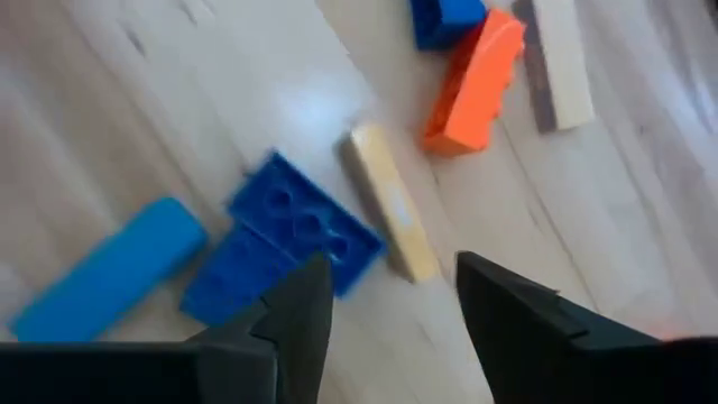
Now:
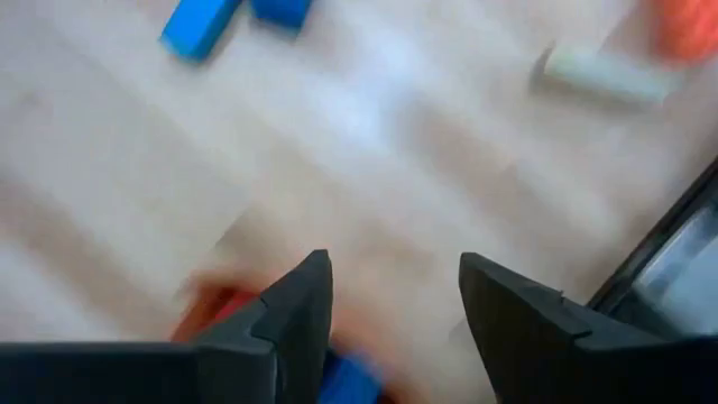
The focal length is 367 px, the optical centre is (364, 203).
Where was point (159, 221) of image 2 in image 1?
out of view
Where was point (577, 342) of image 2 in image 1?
on the gripper
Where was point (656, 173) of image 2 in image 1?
out of view
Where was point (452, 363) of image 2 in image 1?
out of view
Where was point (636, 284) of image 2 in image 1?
out of view
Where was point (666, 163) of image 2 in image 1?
out of view
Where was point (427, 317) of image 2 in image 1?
out of view
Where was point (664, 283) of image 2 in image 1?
out of view
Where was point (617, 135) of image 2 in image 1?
out of view
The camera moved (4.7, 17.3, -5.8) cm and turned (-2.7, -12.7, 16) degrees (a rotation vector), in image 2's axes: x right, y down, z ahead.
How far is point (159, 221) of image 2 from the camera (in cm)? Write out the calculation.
In image 1: out of view, so can't triangulate
Depth by eye ≈ 24.4 cm
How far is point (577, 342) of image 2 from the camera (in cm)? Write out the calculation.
In image 1: it moves with the camera, so can't triangulate
Depth by eye ≈ 5.6 cm
